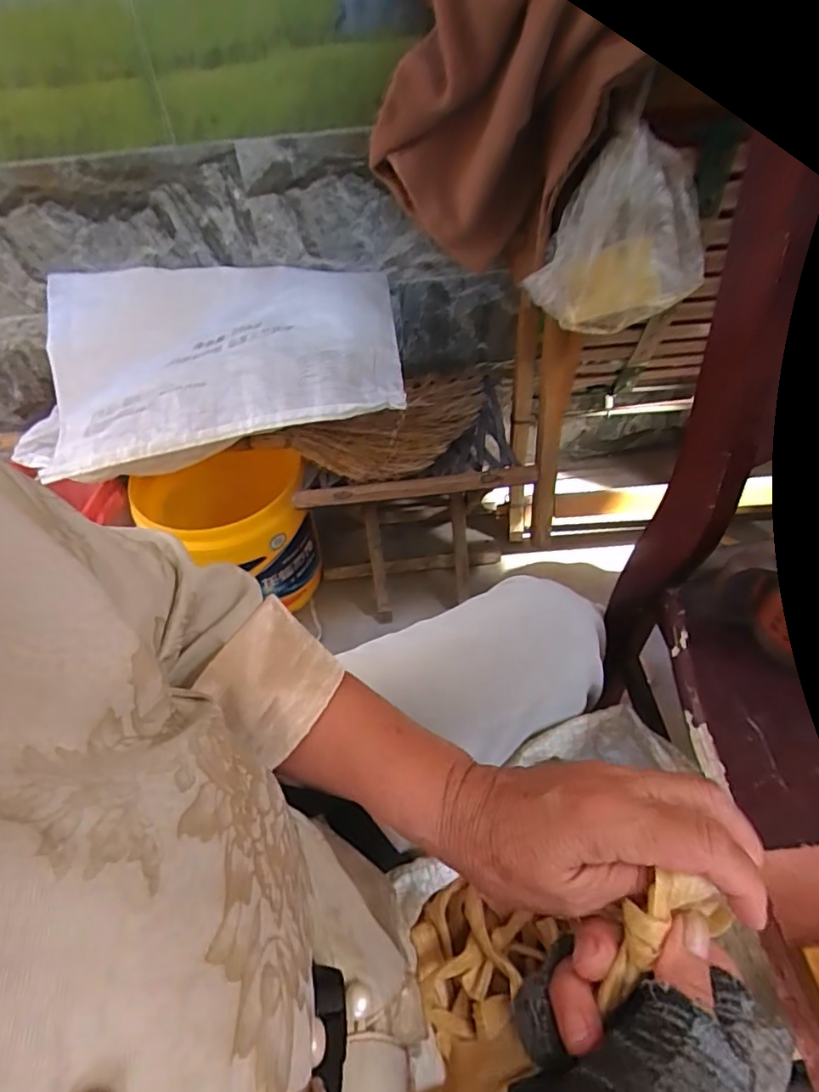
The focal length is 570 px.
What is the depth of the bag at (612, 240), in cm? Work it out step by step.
Endpoints: (681, 153), (563, 329)
Physical span ≈ 22.6 cm
Apparent span = √((681 − 563)² + (329 − 153)²) = 212 px
Distance from the camera = focal length × physical span ÷ apparent span = 570 × 22.6 ÷ 212 = 60.8 cm
